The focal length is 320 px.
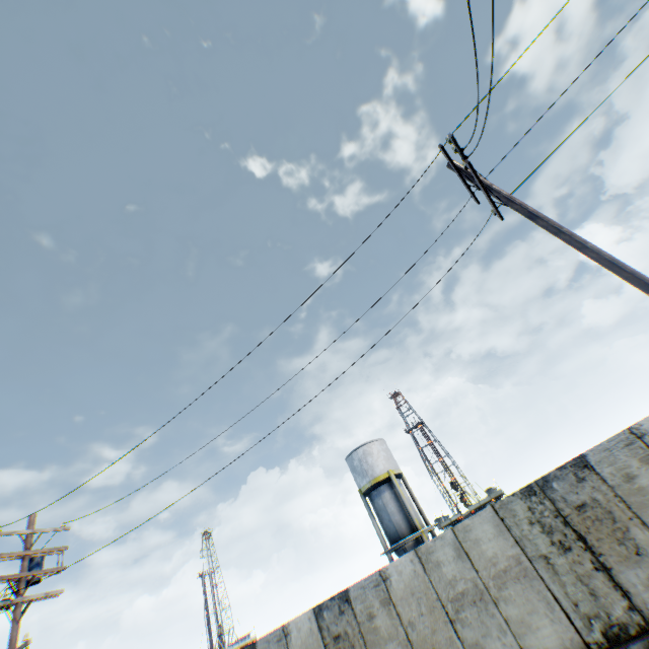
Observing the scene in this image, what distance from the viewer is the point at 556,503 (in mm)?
7789

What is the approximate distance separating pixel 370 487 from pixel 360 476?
4.07 feet

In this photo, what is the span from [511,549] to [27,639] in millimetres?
13354

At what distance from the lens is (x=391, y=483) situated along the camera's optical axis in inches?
1072

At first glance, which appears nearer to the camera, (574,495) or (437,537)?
(574,495)

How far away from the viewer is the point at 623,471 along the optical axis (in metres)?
7.42

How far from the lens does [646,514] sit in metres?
6.97

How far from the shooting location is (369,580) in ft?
30.1

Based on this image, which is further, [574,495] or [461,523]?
[461,523]

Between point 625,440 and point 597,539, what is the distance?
2316 mm

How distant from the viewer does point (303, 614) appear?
9727 mm

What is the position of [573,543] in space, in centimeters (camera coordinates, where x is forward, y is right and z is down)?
(738, 566, 497)

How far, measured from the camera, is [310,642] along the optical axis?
9328 mm

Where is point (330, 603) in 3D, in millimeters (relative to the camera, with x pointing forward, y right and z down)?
(9461, 163, 8145)

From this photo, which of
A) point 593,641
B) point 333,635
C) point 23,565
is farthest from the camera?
point 23,565

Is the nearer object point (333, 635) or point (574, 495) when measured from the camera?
point (574, 495)

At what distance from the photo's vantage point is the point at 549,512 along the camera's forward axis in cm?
779

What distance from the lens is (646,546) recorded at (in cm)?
680

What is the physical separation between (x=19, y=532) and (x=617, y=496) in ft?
57.6

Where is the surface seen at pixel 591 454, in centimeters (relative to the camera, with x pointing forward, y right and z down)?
(780, 642, 313)

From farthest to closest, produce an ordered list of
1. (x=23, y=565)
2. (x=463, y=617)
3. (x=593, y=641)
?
(x=23, y=565) > (x=463, y=617) > (x=593, y=641)

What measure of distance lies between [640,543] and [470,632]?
427cm

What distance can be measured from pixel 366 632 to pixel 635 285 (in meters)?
10.3
